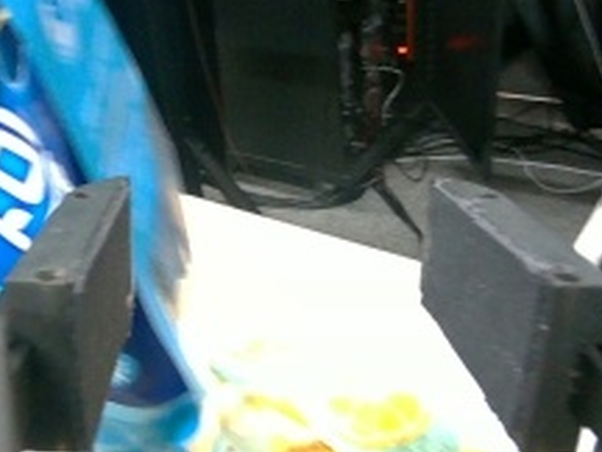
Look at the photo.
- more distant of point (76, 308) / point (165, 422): point (165, 422)
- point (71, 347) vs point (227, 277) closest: point (71, 347)
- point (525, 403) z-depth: 0.079 m
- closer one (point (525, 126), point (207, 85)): point (207, 85)
